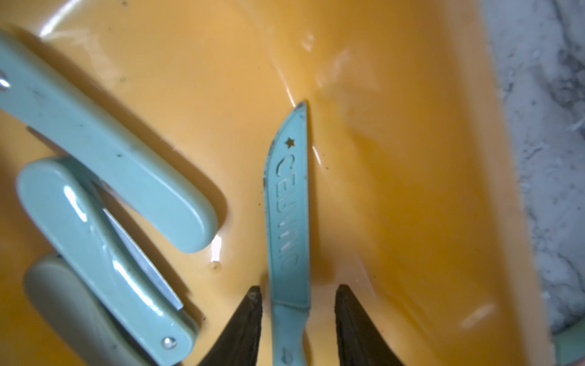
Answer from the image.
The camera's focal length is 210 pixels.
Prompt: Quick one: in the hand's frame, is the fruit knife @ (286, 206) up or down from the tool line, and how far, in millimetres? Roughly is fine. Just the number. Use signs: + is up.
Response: 41

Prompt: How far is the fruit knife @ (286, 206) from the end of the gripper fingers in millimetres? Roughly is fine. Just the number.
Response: 42

